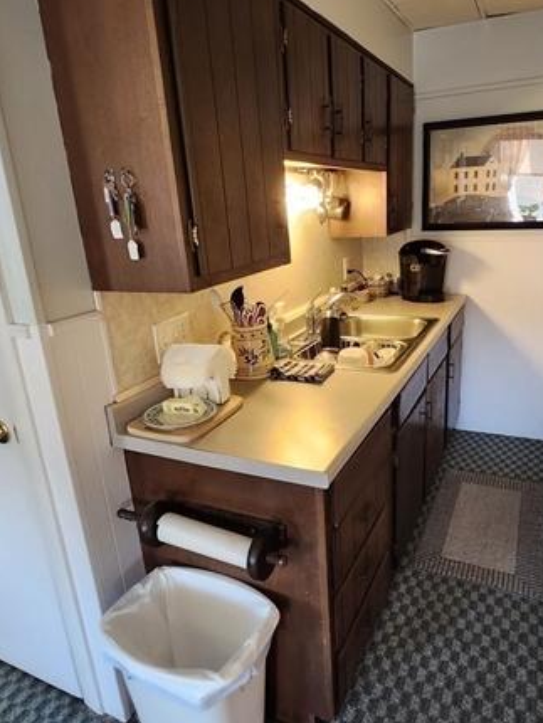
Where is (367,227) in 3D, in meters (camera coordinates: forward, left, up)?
(2.56, -0.52, 0.72)

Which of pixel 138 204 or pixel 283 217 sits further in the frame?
pixel 283 217

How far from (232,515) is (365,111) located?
5.93 feet

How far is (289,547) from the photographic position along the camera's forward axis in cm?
131

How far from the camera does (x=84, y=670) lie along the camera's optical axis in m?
1.56

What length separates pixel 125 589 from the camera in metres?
1.54

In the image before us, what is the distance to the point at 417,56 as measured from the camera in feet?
9.12

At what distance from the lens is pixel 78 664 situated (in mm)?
1568

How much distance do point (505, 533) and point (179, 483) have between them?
165 centimetres

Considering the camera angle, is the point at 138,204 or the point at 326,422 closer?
the point at 138,204

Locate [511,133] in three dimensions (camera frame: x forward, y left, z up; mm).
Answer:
(2657, -1363, 1288)

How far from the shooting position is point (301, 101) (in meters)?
1.63

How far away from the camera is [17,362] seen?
1.27 meters

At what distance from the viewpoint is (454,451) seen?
3017mm

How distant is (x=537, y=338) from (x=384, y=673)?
212cm

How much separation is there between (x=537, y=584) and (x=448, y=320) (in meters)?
1.23

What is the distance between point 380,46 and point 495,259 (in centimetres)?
137

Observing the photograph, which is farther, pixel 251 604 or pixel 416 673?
pixel 416 673

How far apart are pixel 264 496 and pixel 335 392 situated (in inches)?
18.2

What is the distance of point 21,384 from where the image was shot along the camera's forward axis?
1292 mm

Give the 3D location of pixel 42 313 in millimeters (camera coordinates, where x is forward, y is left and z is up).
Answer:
(1209, 550, 119)
